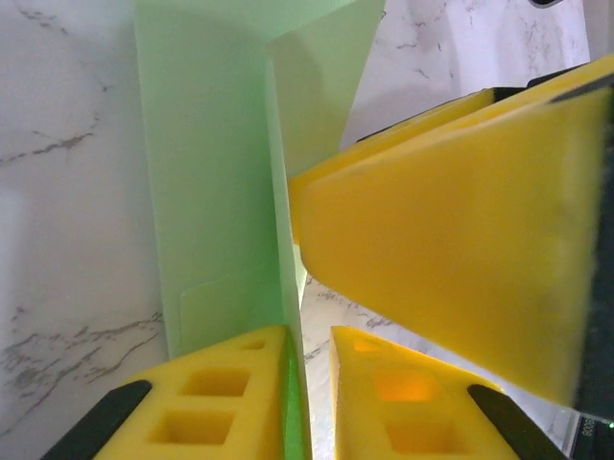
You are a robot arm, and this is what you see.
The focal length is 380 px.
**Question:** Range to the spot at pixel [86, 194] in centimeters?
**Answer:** 7

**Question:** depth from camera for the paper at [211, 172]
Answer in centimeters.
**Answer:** 9

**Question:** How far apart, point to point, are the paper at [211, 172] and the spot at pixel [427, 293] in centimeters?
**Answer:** 6

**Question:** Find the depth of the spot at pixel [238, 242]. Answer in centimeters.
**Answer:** 9

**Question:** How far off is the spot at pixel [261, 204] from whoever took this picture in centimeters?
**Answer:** 10

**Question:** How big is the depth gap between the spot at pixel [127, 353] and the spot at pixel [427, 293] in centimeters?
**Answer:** 3

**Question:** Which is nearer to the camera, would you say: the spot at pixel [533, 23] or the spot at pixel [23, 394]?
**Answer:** spot at pixel [23, 394]

